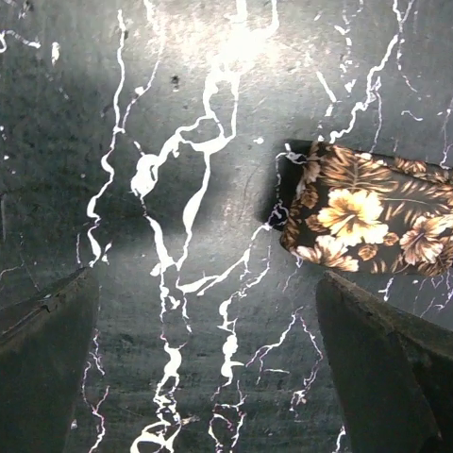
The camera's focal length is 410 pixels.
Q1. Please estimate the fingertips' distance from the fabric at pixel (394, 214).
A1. 8.9 cm.

